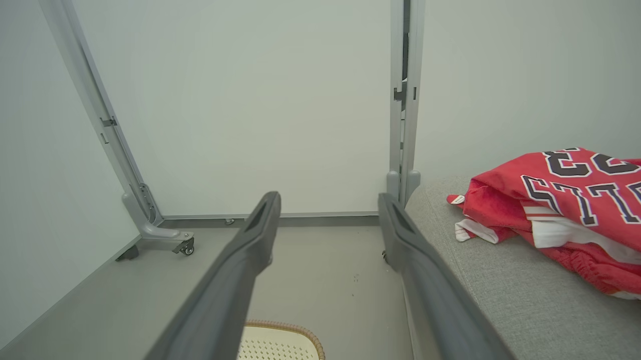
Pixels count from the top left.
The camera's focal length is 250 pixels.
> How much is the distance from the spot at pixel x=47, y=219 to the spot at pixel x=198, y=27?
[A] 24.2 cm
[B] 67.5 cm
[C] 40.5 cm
[B]
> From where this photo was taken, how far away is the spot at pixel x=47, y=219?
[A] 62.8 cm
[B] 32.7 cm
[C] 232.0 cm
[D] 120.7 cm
[A]
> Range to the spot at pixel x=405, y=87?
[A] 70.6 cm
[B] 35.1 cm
[A]
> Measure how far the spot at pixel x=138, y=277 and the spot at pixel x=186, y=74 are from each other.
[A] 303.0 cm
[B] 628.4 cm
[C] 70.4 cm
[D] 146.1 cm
[C]
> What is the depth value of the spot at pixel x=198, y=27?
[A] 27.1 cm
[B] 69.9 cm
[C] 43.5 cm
[B]
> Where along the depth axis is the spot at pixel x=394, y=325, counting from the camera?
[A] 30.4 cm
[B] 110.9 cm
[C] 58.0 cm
[C]
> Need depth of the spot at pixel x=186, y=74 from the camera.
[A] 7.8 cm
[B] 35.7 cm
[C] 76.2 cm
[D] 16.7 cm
[C]
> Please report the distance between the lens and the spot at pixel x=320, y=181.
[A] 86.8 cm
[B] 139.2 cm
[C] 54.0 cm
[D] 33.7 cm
[A]
